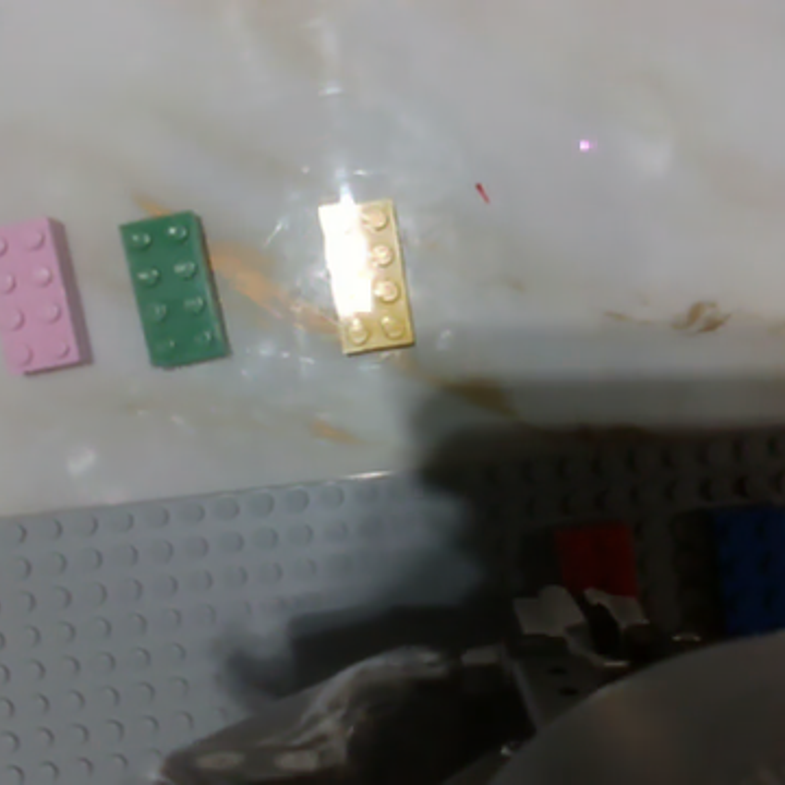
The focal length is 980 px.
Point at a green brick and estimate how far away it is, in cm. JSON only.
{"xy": [162, 240], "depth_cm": 21.6}
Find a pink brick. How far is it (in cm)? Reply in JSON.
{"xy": [27, 262], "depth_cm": 21.6}
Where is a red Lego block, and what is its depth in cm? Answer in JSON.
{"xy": [594, 548], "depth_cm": 22.3}
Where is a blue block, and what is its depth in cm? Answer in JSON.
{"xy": [749, 526], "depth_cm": 21.9}
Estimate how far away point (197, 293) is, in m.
0.22
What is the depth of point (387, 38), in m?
0.22
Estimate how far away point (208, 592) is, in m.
0.23
